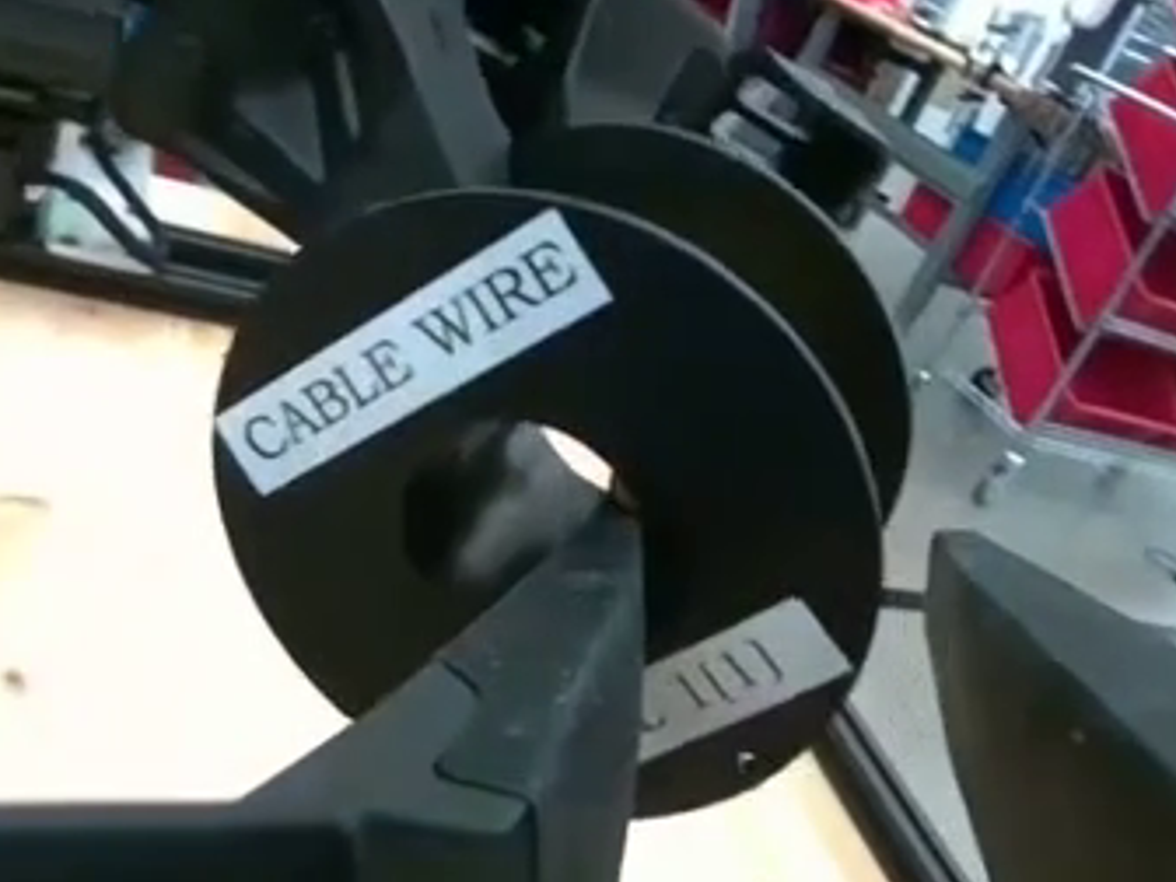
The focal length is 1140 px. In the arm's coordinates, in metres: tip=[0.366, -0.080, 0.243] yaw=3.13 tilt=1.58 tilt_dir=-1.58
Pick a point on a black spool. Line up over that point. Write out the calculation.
Black spool: pixel (561, 474)
Spot straight below the gripper: (797, 569)
Error right in the image ≈ -0.023 m
Error up in the image ≈ 0.017 m
Image right, in the arm's axes = (cos(yaw), sin(yaw)) = (cos(3.13), sin(3.13)) = (-1.000, 0.012)
Image up, in the arm's axes = (-sin(yaw), cos(yaw)) = (-0.012, -1.000)
Move = error right × image right + error up × image up = -0.023 × (-1.000, 0.012) + 0.017 × (-0.012, -1.000) = (0.023, -0.017) m
Target = tip + move = (0.366, -0.080) + (0.023, -0.017) = (0.389, -0.097) m
Distance to move = √(0.023² + (-0.017)²) = 0.029 m
Lined up before moving (within 0.02 m)? 0.029 ≥ 0.02, so no
